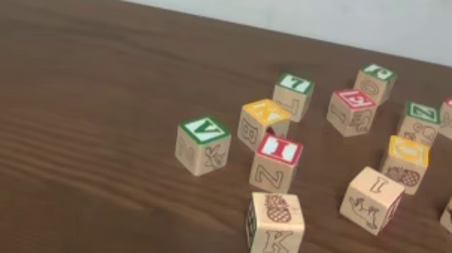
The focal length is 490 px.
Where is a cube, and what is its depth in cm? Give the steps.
Location: (375, 192)
Edges: (357, 223), (385, 175)
Apparent size = sqrt((385 - 357)^2 + (223 - 175)^2) = 56 px
Physical size: about 3.9 cm
Depth = focal length * physical size / apparent size = 490 * 3.9 / 56 = 34.1 cm
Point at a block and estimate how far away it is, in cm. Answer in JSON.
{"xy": [276, 218], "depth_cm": 29.7}
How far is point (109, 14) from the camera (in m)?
0.61
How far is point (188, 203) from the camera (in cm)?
34.2
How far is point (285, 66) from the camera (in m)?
0.54
